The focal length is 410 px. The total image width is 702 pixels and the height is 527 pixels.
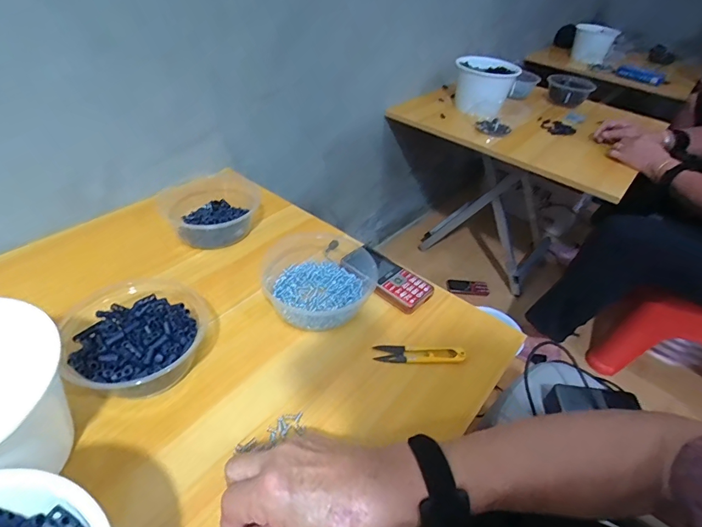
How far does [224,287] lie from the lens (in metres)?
0.55

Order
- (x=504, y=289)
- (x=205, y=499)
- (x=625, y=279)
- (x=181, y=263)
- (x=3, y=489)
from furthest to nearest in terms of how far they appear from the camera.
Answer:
(x=504, y=289)
(x=625, y=279)
(x=181, y=263)
(x=205, y=499)
(x=3, y=489)

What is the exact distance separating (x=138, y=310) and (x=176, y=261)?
0.13 metres

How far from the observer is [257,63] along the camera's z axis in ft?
2.57

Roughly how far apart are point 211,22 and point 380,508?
2.352ft

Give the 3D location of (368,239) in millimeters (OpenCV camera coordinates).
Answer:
(59, -83, 1433)

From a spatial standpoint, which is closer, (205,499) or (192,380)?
(205,499)

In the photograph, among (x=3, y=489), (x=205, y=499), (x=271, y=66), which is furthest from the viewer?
(x=271, y=66)

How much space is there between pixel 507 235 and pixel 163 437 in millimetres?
1119

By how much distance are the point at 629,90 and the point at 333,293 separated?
158.2cm

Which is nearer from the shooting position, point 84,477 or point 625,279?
point 84,477

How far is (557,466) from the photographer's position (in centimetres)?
28.7

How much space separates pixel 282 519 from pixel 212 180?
555 millimetres

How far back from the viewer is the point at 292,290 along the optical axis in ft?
1.78

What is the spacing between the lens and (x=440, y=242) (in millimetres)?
1483

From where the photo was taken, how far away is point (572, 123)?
1171 mm

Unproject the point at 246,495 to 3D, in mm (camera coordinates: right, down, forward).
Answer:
(-72, 160, 284)

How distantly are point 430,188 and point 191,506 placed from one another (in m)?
1.72

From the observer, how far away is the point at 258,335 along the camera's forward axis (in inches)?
19.46

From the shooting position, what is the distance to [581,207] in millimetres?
1509

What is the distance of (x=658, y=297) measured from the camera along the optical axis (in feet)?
3.04

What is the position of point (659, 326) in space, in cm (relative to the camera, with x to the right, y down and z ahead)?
(74.1, 15.1, 99.0)

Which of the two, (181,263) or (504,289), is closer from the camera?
(181,263)
